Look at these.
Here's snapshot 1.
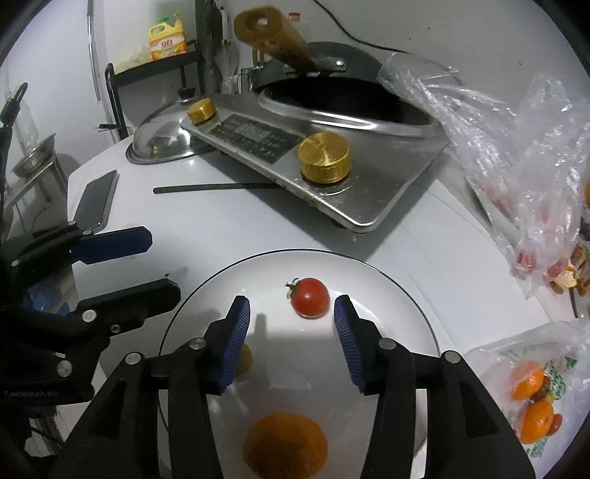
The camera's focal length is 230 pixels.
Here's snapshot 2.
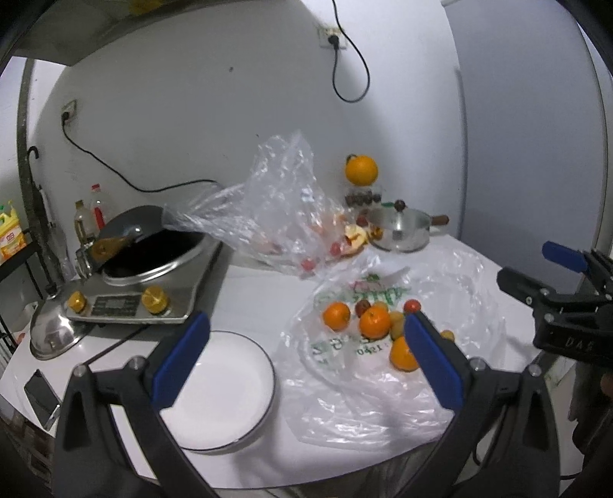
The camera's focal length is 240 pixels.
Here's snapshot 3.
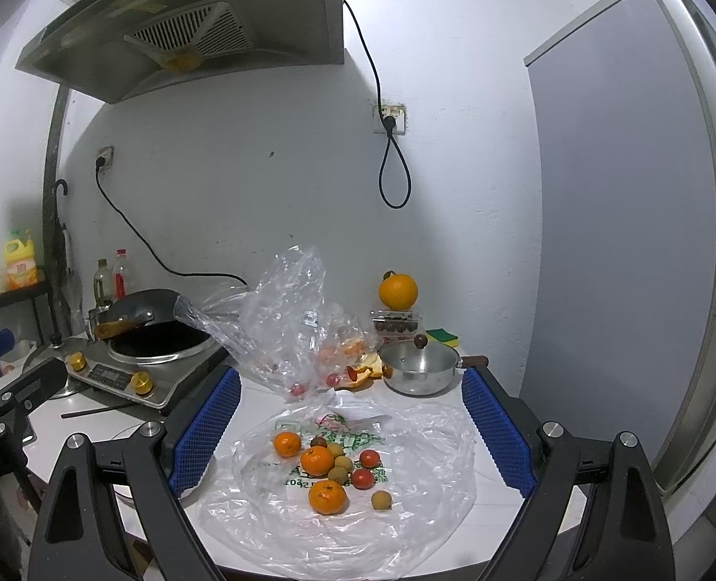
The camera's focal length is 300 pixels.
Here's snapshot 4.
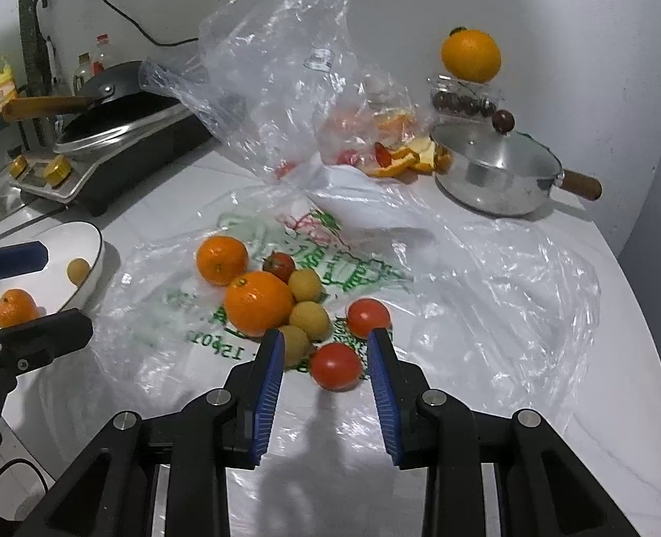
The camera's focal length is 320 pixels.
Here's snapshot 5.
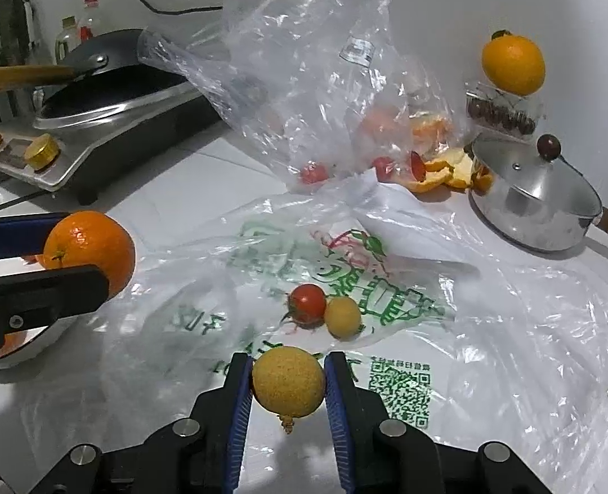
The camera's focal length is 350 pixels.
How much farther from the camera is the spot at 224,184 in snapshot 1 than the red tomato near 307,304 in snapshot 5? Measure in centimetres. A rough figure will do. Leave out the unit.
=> 5
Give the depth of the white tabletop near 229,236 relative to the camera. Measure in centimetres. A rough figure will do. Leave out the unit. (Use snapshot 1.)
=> 22
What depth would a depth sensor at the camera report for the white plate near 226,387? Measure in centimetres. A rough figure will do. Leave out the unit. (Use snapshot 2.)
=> 24
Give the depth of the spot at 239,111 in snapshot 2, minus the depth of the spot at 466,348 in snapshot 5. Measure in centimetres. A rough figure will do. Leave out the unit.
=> 40
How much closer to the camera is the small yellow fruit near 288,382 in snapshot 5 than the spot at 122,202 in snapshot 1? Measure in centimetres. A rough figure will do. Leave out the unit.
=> 16
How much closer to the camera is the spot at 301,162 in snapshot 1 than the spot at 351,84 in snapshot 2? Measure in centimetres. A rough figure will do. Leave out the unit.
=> 48
